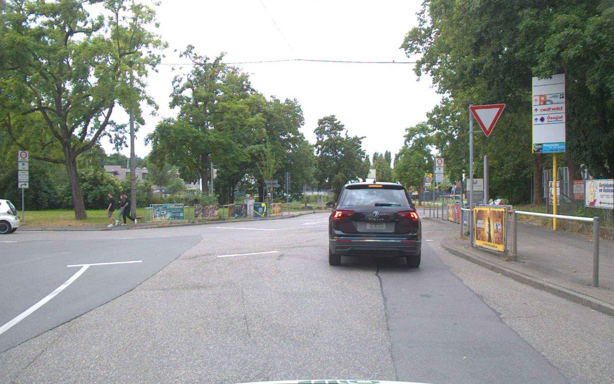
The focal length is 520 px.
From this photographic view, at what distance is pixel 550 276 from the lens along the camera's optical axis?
27.8 feet

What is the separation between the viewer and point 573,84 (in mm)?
18359

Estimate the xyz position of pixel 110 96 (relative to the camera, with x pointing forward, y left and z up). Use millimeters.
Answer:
(31942, 12490, 5451)

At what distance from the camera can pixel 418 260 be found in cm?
987

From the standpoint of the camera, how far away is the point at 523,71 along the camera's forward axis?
20.8 m

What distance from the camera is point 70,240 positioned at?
17287 millimetres

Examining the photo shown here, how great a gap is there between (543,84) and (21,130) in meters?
30.1

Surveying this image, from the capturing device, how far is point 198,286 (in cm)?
811

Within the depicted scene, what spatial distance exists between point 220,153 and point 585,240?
88.0ft

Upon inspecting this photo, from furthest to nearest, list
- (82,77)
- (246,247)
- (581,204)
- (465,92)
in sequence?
(82,77) → (465,92) → (581,204) → (246,247)

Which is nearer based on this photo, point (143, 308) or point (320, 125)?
point (143, 308)

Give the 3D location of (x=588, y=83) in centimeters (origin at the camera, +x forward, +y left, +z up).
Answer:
(1403, -751, 272)

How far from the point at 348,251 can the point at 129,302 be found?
4061mm

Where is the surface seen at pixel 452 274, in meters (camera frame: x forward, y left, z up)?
(9.16, -2.49, -1.44)

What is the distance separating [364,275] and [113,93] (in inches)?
871

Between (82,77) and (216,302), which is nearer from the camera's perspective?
(216,302)

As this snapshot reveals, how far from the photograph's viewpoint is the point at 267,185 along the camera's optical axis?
5477 centimetres

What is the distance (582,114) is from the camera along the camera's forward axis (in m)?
17.9

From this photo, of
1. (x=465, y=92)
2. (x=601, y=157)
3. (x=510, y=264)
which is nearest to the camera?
(x=510, y=264)

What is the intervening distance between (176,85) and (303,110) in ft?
75.4

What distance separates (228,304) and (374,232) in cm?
347

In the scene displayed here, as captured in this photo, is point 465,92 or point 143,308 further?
point 465,92

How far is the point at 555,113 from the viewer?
17.5 metres
